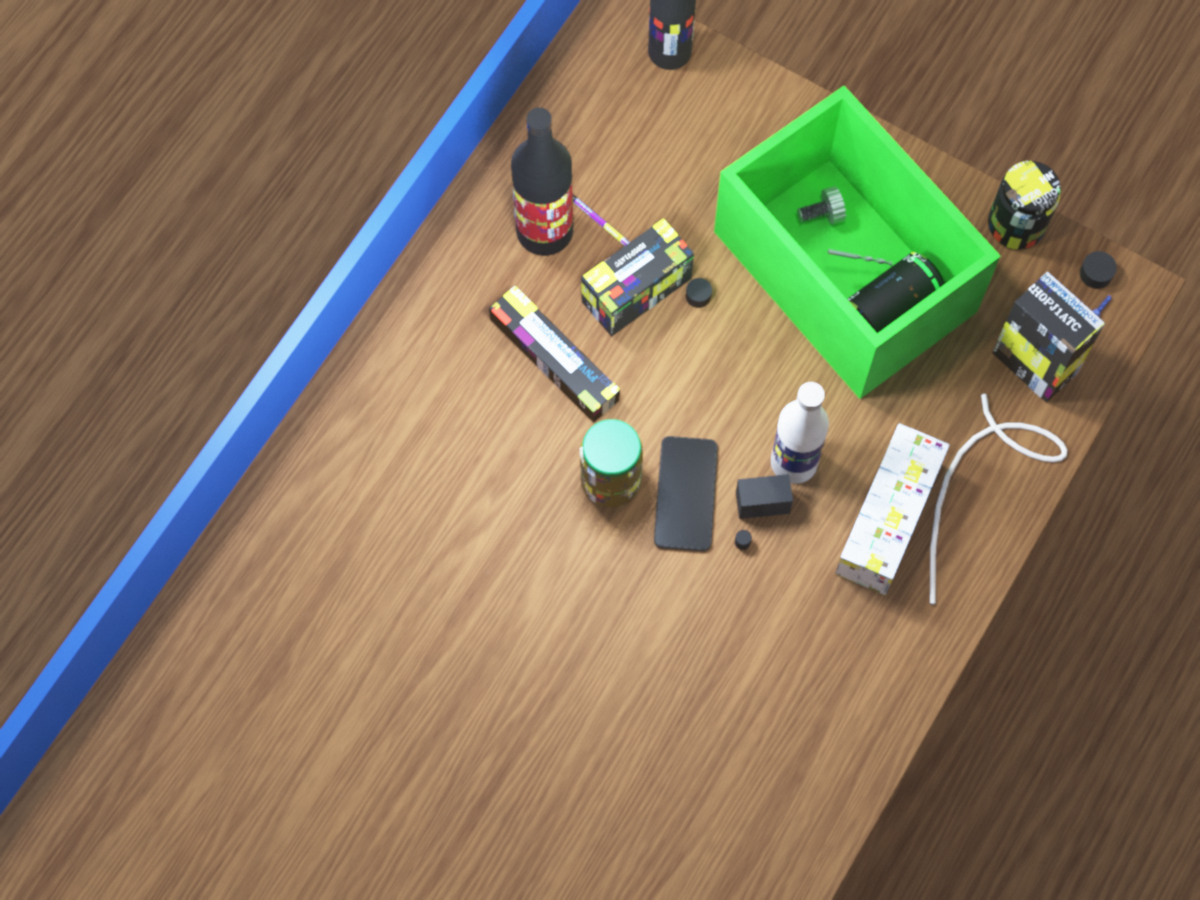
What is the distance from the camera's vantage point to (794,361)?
9.125 ft

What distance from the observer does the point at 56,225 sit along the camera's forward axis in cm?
360.2

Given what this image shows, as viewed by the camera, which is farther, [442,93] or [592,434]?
[442,93]

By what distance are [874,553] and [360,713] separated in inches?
25.78

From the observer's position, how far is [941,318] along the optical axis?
8.871ft

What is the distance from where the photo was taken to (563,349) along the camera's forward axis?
108.01 inches

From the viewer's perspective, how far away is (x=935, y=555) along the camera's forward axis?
2686mm

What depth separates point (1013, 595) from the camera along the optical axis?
3382 millimetres

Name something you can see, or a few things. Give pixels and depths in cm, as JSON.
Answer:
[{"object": "box", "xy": [892, 509], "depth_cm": 263.7}, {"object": "bottle", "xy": [542, 188], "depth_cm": 265.5}]

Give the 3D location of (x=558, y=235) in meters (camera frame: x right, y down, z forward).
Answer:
(-0.054, -0.278, 2.786)

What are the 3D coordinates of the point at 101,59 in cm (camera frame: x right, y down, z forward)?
(-85.9, -67.3, 371.1)

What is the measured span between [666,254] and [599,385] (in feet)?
0.62

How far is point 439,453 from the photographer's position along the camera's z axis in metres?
2.74

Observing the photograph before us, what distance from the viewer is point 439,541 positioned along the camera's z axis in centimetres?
269.6

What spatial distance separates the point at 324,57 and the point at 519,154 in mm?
1175

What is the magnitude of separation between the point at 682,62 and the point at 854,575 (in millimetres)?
757

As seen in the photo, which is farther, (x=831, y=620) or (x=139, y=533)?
(x=139, y=533)

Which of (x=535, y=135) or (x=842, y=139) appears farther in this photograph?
(x=842, y=139)
